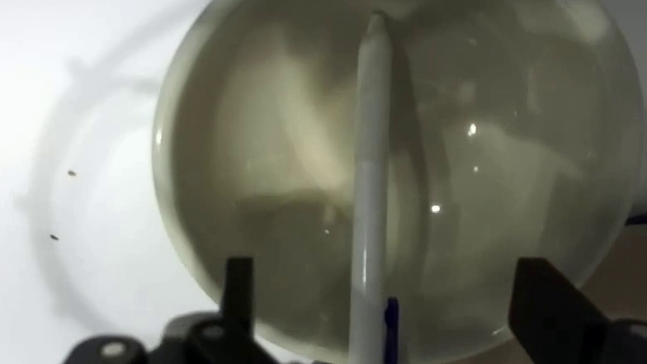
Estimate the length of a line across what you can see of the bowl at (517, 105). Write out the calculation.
Actual size ≈ 12.4 cm
Edge pixels: (153, 144), (639, 144)
Size in the image = 639 − 153 = 486 px
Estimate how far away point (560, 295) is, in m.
0.14
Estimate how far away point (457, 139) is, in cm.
20.1
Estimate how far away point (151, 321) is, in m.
0.26
